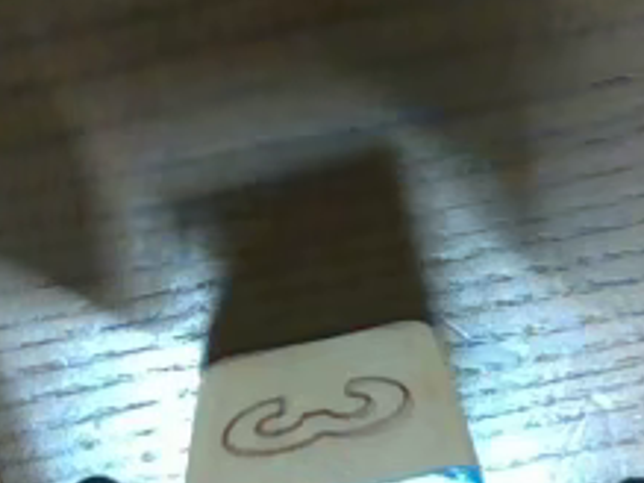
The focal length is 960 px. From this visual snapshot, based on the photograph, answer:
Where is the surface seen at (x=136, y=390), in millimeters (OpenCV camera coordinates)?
(-23, 18, 120)

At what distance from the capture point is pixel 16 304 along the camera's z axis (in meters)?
0.12

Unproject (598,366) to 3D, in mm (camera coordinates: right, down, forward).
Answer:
(36, 16, 123)

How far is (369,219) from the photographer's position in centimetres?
11.3

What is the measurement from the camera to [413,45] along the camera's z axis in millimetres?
106

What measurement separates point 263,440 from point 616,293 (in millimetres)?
48

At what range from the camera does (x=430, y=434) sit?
0.320 feet

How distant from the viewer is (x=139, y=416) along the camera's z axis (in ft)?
0.40

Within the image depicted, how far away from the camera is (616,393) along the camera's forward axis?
0.408 ft

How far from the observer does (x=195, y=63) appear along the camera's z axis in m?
0.10

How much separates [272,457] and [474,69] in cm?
4.8

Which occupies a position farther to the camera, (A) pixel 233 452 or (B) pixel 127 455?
(B) pixel 127 455

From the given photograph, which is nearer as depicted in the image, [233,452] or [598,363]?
[233,452]

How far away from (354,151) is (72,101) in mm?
32

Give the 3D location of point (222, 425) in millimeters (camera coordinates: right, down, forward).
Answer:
(-11, 20, 107)

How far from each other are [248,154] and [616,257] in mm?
47

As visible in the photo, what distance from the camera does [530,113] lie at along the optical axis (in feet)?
0.36

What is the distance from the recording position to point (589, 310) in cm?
11.9

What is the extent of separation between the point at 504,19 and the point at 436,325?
0.126 feet
